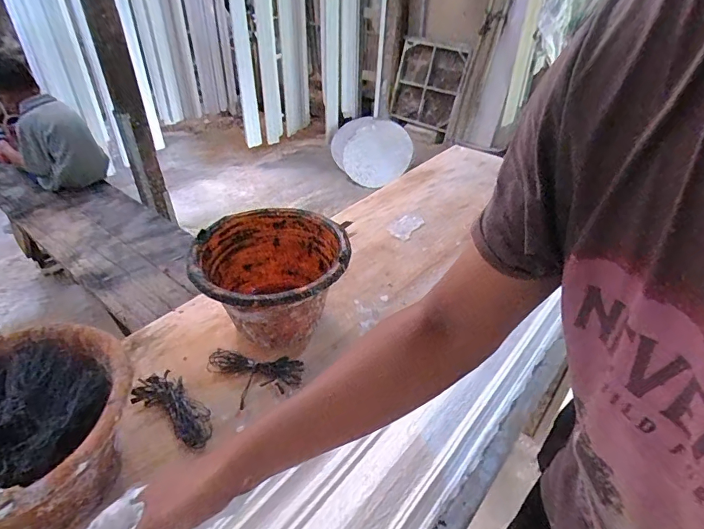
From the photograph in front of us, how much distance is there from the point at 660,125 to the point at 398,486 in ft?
1.45

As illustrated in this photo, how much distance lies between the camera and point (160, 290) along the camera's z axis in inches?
50.40

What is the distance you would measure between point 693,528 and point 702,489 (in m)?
0.04

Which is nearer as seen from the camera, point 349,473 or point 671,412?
point 671,412

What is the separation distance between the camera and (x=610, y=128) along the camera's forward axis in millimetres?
234

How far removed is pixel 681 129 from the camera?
20.6cm

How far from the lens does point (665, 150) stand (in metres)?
0.21

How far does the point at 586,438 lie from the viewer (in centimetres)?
35.0

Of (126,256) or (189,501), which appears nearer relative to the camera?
(189,501)

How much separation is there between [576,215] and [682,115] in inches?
2.98

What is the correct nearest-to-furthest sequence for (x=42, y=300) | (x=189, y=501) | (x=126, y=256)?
(x=189, y=501), (x=126, y=256), (x=42, y=300)

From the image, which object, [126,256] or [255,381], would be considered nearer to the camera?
[255,381]

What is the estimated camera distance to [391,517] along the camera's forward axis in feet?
1.56

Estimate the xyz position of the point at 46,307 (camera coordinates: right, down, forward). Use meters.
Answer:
(-1.430, 0.201, 2.027)

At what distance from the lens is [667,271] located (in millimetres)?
229

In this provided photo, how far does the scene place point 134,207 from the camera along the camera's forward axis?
168.6 cm

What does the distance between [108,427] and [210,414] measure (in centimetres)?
18.9

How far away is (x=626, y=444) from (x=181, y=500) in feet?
1.14

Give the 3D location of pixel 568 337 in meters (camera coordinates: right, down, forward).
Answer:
(0.170, 0.058, 0.340)

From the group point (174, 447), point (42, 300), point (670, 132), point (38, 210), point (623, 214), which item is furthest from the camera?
point (42, 300)

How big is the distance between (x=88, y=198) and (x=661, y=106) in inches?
76.12

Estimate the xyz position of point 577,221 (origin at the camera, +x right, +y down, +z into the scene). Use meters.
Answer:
(0.140, -0.026, 0.269)

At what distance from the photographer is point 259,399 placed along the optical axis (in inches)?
26.08
